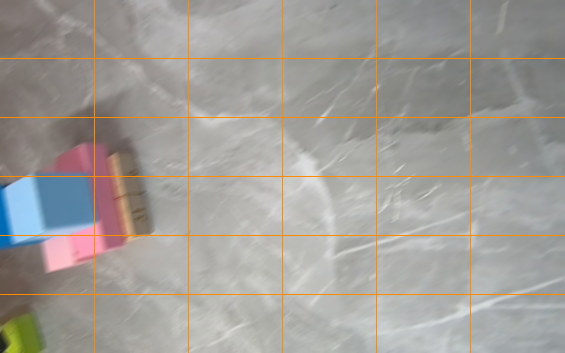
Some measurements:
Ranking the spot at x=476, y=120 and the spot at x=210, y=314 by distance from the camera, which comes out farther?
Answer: Probably the spot at x=210, y=314.
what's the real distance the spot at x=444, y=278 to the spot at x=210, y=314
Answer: That's roughly 13.8 centimeters.
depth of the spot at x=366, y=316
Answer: Estimated at 19.0 centimeters.
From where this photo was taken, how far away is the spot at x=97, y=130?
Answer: Close to 28.8 centimeters.
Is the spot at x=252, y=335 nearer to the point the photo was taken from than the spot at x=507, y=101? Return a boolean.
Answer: False
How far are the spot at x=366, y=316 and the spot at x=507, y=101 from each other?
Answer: ~11.0 centimeters
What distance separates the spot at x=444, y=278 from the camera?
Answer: Estimated at 17.1 centimeters.
